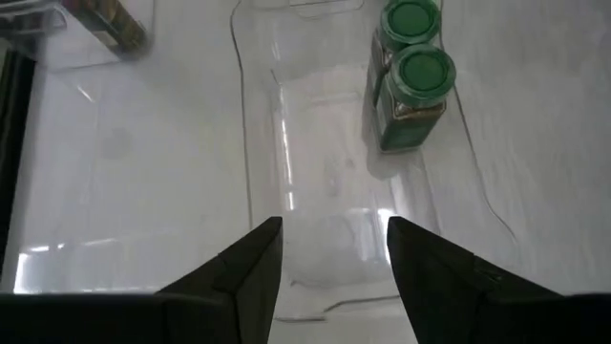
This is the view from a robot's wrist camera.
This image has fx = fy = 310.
How far ahead of the fingertips, along the approach axis, is the lid at 410,20? (Unit: centimeters)
15.7 centimeters
How far to the left or right of where the gripper is pointing is the lid at 410,20? (Unit: centimeters)
6.6 centimeters right
